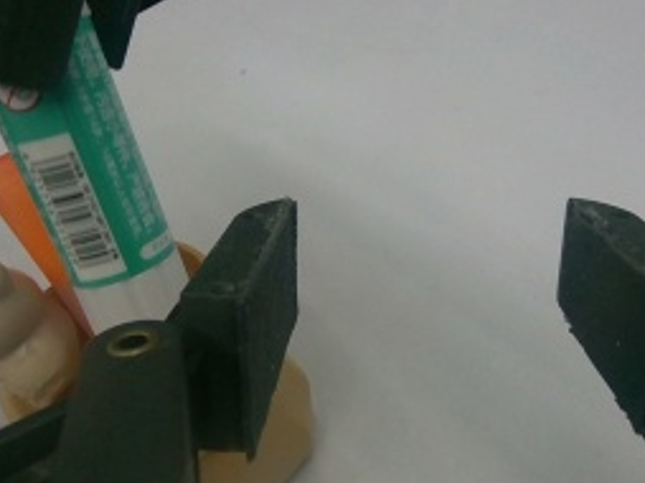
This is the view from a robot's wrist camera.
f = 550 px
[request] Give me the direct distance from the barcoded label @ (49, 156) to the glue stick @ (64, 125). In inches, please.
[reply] 0.3
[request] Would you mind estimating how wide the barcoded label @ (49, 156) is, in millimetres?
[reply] 11
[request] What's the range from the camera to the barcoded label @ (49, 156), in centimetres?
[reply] 11.2
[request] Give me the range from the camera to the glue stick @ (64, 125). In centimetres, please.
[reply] 11.0
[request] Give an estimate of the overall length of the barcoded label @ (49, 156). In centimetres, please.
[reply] 3.4
